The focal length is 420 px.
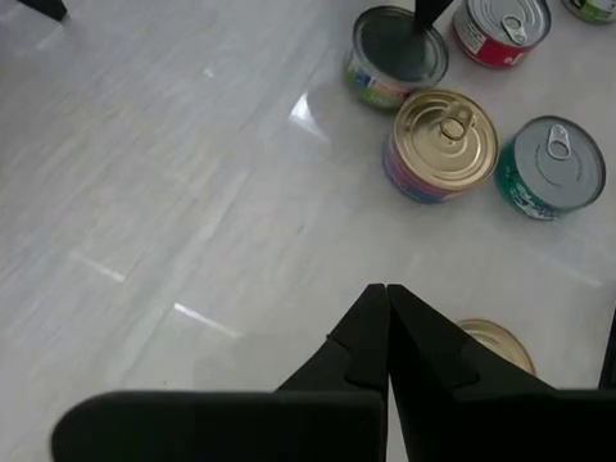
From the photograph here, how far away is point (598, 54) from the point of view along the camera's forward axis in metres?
0.42

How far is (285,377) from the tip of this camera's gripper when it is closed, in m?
0.21

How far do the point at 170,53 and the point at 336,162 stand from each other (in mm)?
164

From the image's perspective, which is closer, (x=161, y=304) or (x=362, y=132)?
(x=161, y=304)

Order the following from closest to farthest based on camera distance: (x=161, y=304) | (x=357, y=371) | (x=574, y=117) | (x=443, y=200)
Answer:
(x=357, y=371) → (x=161, y=304) → (x=443, y=200) → (x=574, y=117)

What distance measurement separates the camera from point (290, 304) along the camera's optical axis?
0.31 metres

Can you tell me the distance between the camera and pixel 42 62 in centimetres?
33.5

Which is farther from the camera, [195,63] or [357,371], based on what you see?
[195,63]

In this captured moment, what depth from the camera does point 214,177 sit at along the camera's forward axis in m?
0.33

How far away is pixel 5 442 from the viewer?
267 millimetres

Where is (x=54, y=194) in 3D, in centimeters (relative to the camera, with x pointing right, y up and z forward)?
(-18.0, 2.6, 31.0)

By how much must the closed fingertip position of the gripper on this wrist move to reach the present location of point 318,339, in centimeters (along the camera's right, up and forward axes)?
(-1.1, -5.9, 19.7)

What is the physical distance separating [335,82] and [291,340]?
22.1cm

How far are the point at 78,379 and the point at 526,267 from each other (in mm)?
347

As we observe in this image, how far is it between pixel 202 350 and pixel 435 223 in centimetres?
20.6

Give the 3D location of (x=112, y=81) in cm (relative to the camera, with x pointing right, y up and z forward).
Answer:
(-15.2, 11.7, 33.8)

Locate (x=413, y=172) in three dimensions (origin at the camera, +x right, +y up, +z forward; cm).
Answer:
(8.0, 4.4, 30.8)

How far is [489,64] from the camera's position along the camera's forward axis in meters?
0.39

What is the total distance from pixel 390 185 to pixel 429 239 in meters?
0.06

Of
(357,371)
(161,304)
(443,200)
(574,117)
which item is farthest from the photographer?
(574,117)

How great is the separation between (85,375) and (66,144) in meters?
0.17

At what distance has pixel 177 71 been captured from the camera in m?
0.35

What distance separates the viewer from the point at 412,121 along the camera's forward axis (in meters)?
0.32

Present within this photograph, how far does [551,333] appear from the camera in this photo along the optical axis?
1.074ft

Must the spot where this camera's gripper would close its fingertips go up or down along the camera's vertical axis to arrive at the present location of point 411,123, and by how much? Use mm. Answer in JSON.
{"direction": "up", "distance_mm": 103}

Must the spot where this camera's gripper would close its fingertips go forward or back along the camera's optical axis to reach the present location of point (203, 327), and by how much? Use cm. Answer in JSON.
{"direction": "forward", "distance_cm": 19.0}

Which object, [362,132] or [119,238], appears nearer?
[119,238]
